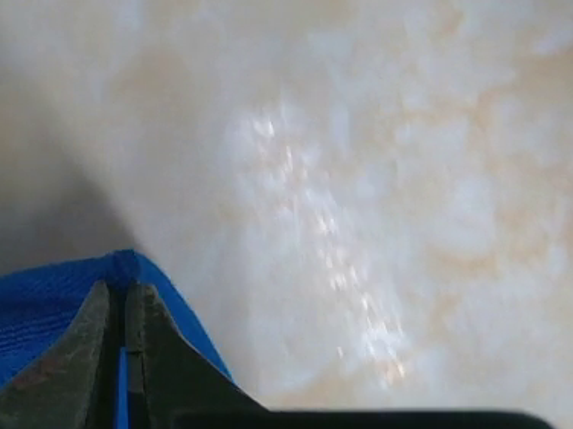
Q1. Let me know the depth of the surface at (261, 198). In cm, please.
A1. Roughly 23.4cm.

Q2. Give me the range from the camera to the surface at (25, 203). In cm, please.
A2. Roughly 21.7cm.

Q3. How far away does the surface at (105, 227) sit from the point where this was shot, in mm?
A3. Roughly 223mm.

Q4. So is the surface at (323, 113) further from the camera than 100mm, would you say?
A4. Yes.

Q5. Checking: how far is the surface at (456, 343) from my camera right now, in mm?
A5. Roughly 255mm.

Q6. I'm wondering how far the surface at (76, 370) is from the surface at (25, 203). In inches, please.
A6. Roughly 5.7in.

